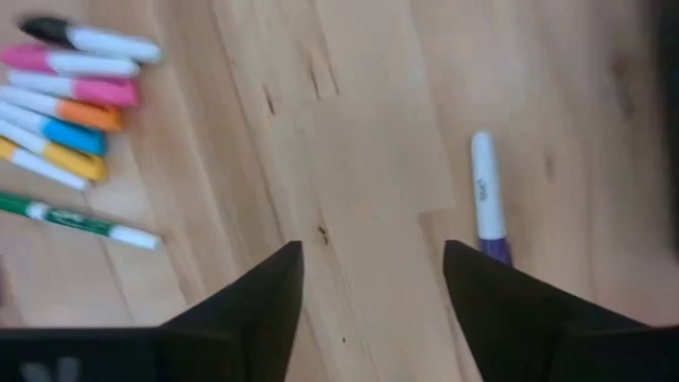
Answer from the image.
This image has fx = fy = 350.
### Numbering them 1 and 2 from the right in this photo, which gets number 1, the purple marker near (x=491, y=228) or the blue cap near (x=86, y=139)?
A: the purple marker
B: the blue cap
A

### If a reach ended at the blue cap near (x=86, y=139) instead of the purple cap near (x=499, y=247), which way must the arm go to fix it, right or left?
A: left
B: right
B

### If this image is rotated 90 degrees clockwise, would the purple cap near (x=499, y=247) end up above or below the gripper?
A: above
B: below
B

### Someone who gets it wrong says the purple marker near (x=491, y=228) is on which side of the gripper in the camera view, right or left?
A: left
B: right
A

